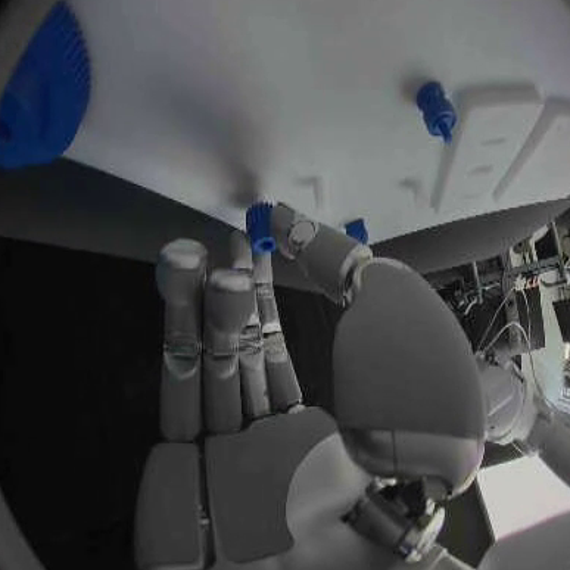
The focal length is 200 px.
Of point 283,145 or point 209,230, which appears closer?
point 283,145

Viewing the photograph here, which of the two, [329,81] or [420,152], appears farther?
[420,152]

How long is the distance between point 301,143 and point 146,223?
13.3 cm

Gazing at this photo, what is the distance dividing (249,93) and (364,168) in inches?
3.04

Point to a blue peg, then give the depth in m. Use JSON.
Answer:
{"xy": [435, 106], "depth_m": 0.053}

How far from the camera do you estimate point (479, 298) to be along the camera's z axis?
0.771 meters

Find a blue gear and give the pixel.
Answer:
[39, 90]

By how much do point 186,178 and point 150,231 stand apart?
0.274ft

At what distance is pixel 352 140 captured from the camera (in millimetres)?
89

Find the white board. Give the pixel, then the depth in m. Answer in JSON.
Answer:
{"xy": [340, 75], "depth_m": 0.058}

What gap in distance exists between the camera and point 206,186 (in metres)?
0.110

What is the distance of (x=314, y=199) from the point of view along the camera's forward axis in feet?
0.454

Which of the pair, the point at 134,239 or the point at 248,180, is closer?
the point at 248,180

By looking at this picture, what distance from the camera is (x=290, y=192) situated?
0.420 feet

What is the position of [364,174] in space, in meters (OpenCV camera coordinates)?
(0.050, -0.058, 0.114)

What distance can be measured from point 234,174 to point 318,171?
0.049 m

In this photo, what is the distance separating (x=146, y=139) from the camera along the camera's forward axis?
0.070 m

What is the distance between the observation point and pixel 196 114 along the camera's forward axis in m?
0.068

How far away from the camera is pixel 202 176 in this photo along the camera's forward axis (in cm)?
10.2

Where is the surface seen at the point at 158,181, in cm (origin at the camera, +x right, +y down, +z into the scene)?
(-7.3, -4.7, 9.7)
